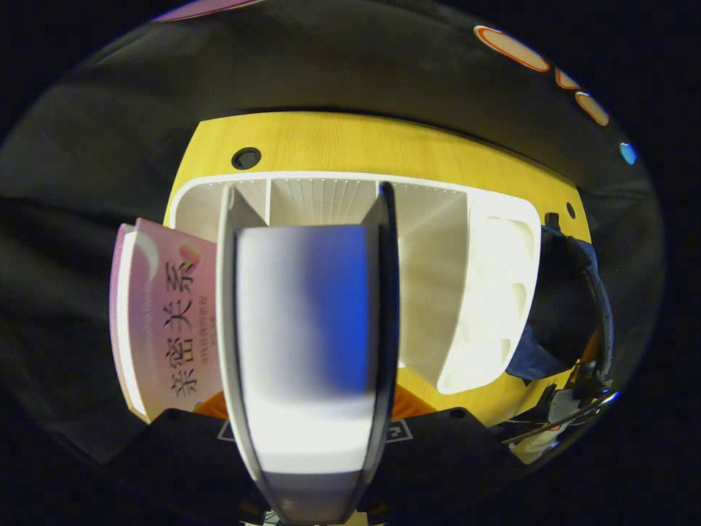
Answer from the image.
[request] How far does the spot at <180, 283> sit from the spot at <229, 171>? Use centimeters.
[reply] Approximately 28.7 centimeters
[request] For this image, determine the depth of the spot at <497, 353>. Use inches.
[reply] Approximately 8.3 inches
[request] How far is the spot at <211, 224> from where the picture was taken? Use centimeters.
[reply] Approximately 20.1 centimeters
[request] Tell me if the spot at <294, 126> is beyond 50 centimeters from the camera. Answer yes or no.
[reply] No
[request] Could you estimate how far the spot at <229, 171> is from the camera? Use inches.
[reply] Approximately 12.8 inches
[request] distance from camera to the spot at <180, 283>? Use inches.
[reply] Approximately 5.0 inches
